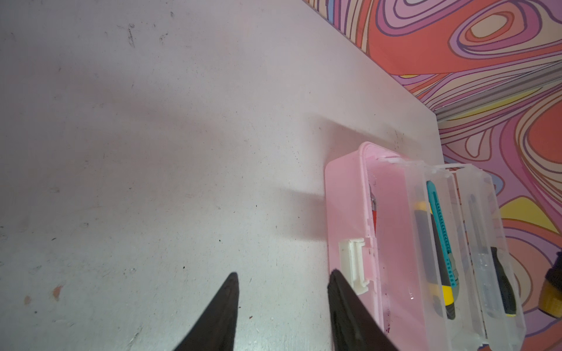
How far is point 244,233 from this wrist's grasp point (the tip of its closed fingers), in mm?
123

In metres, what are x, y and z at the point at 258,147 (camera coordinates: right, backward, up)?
(-0.030, -0.240, 0.029)

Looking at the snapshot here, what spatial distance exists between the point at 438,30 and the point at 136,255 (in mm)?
650

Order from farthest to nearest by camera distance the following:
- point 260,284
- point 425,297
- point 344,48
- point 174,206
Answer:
1. point 344,48
2. point 425,297
3. point 260,284
4. point 174,206

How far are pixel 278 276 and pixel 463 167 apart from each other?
313 mm

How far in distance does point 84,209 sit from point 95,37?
0.443ft

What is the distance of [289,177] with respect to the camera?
258 millimetres

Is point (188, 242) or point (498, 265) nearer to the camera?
point (188, 242)

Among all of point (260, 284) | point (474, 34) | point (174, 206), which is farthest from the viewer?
point (474, 34)

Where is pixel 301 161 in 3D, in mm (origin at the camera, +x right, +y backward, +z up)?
(26, -275, 14)

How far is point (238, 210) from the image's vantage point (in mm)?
210

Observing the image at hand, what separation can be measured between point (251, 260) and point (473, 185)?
13.03 inches

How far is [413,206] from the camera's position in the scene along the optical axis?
27.6 cm

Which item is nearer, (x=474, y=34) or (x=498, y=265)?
(x=498, y=265)

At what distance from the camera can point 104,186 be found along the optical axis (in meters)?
0.153

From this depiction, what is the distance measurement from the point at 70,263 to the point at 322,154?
280 millimetres

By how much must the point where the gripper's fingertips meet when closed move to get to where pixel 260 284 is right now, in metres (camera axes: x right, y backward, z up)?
(-0.023, -0.115, -0.061)

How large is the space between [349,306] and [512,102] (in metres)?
0.856

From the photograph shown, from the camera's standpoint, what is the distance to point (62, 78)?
0.151 metres

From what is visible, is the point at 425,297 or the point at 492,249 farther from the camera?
the point at 492,249

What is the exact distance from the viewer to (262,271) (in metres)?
0.213

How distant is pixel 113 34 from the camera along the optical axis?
17.5 centimetres

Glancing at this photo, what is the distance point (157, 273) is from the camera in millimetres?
162

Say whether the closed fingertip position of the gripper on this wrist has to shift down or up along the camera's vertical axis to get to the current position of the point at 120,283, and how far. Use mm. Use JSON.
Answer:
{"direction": "down", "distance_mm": 27}

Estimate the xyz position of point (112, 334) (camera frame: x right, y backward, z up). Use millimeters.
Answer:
(-122, -140, -109)

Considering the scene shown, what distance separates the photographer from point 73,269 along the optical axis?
0.445 ft

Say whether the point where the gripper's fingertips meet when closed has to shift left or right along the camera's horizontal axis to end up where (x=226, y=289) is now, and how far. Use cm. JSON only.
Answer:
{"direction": "left", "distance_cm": 2.2}
